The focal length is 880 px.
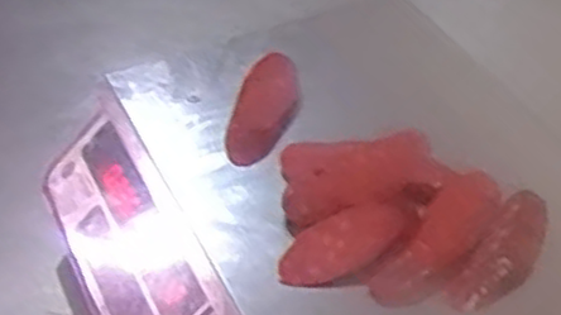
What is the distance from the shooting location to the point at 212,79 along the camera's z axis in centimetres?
64.3

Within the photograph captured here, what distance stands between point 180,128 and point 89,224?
0.10m

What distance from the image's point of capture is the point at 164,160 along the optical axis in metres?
0.60

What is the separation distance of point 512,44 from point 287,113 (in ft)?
1.70

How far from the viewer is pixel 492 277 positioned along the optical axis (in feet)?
1.64

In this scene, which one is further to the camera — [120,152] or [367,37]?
[367,37]

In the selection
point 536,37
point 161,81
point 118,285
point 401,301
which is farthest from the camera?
point 536,37

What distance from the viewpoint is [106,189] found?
631 mm

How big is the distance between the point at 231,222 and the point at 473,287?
0.16 metres

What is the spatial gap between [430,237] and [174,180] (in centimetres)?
17.8

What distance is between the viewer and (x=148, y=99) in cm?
64.4

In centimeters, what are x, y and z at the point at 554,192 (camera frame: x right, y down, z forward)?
(32.8, 4.3, 105.4)

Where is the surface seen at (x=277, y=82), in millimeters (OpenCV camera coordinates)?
(-2, -53, 626)

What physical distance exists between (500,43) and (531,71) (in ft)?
0.16

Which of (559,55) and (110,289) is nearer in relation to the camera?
(110,289)

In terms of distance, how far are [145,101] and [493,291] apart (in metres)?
0.29

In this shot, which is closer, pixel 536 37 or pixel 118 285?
pixel 118 285

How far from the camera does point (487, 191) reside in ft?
1.74

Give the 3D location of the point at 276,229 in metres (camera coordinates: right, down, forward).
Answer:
(-0.003, 0.045, 0.549)

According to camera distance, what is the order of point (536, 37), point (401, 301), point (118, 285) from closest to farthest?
point (401, 301) < point (118, 285) < point (536, 37)

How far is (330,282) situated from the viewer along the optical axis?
507 millimetres

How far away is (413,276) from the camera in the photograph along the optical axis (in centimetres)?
50.7

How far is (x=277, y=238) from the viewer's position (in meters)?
0.55
